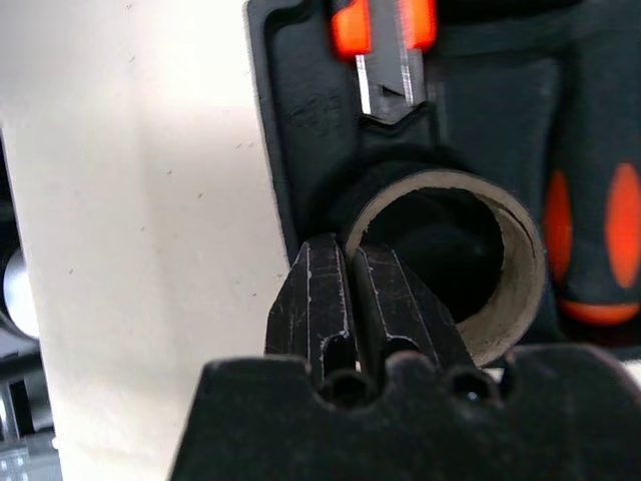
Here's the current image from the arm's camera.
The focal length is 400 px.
From this vantage point, how far off is the point at [185, 201]? Answer in centimeters. Roughly is fine. ~13 centimeters
From this vantage point, how far off is the point at [57, 192]? Answer in centimeters. Roughly is fine. ~13 centimeters
From this vantage point, how far off is the point at [632, 170]? Answer in centimeters. Roughly is fine. ~11 centimeters
From this vantage point, how far off is the point at [489, 112]? Answer in centimeters. Roughly is fine. ~11 centimeters
From this vantage point, how far off is the point at [300, 224]? Answer in centimeters. Roughly is fine. ~12 centimeters
